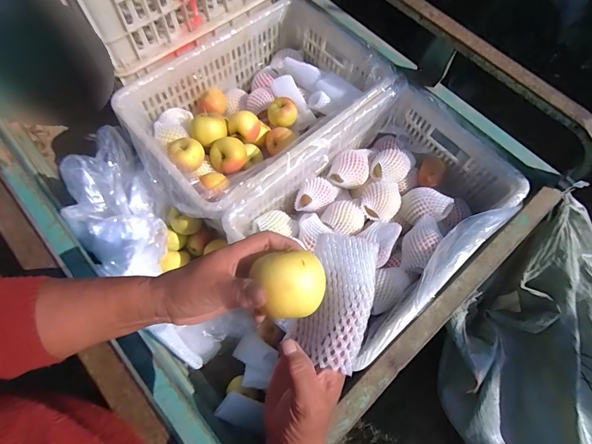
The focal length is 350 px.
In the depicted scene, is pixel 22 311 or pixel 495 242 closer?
pixel 22 311

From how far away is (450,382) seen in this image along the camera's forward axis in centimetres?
97.9

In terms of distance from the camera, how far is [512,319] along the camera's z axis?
2.959ft

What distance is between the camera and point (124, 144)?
75.2 cm

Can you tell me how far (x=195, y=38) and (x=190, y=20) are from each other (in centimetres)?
4.7

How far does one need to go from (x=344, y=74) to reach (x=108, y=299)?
76.0cm

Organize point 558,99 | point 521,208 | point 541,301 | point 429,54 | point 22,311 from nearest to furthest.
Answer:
point 22,311 → point 558,99 → point 521,208 → point 429,54 → point 541,301

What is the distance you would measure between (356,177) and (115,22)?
1.836 feet

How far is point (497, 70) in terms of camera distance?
0.64 m

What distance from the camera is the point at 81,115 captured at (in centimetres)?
180.2

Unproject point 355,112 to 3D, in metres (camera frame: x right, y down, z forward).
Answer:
(0.127, -0.232, 0.737)

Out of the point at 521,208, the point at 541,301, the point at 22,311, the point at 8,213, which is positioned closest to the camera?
the point at 22,311

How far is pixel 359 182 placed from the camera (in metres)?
0.78

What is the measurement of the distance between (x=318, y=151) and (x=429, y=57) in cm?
32.9

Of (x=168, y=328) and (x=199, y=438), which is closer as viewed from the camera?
(x=199, y=438)

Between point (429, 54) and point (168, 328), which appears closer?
point (168, 328)

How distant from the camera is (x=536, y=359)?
0.88 metres

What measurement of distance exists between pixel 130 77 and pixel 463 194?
0.79 meters

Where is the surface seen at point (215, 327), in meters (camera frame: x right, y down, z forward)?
(-0.172, 0.224, 0.736)

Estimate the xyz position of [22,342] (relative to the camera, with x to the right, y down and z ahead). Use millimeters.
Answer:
(-247, 108, 312)

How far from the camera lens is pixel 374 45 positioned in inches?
32.63

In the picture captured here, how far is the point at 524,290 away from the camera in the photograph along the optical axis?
0.86 m

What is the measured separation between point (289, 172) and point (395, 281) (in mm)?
304
